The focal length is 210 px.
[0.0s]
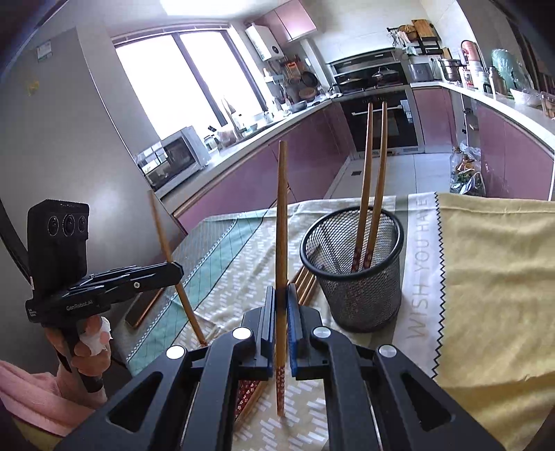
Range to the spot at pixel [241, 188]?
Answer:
1.089 m
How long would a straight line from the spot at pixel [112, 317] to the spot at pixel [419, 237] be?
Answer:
0.743 m
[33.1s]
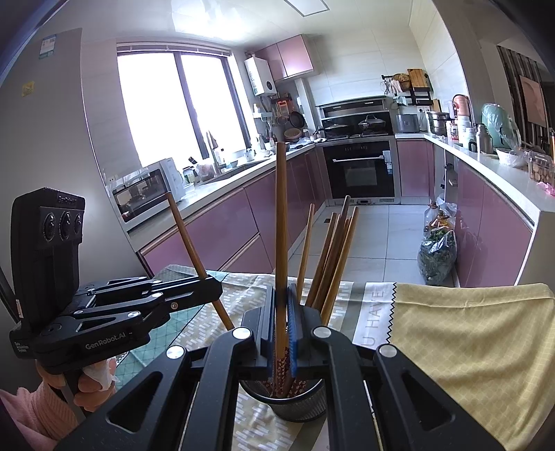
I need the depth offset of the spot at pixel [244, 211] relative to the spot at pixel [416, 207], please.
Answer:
-0.709 m
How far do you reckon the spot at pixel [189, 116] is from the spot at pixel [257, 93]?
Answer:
0.988 m
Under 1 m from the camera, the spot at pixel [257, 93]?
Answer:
no
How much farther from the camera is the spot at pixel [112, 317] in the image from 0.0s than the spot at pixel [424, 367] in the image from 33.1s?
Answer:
0.266 m
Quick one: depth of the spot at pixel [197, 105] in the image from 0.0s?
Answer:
1.557 m
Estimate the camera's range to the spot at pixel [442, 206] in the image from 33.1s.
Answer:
1.236 m
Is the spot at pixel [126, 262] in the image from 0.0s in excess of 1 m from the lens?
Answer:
no
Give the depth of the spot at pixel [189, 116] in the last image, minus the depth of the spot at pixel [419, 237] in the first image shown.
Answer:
1.319 m
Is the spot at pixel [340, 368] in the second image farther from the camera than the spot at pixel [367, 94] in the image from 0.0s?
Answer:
no
